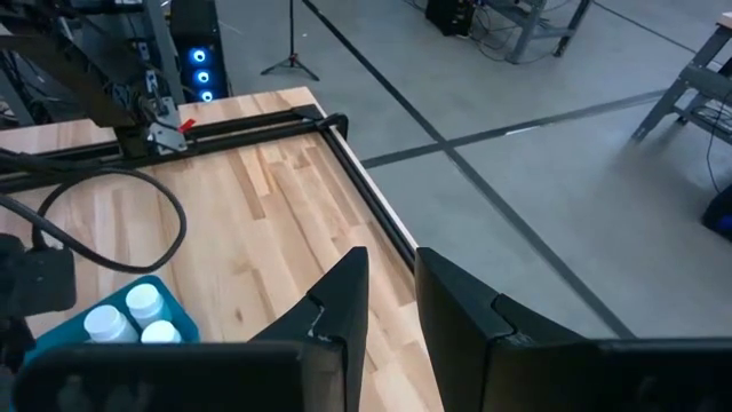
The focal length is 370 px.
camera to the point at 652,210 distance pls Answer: It's about 218.5 cm away.
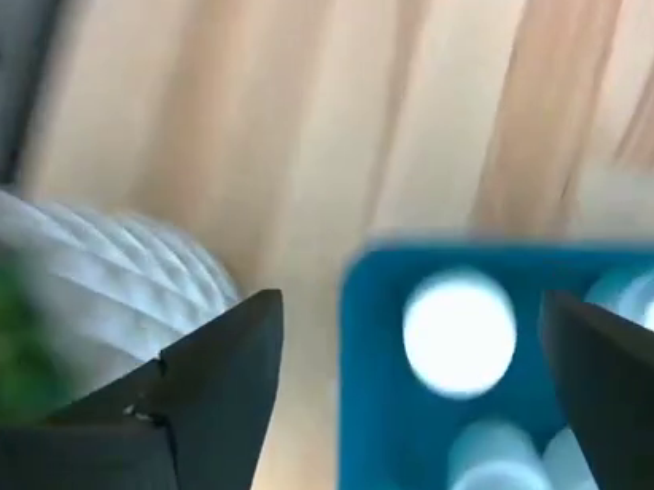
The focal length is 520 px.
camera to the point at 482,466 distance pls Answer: It's about 17.4 cm away.
